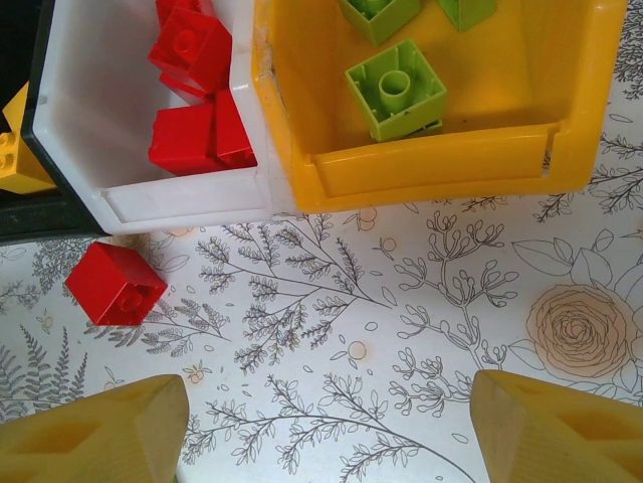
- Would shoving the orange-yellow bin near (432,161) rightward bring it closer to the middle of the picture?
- no
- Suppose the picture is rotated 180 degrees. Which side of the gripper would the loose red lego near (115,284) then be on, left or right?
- right
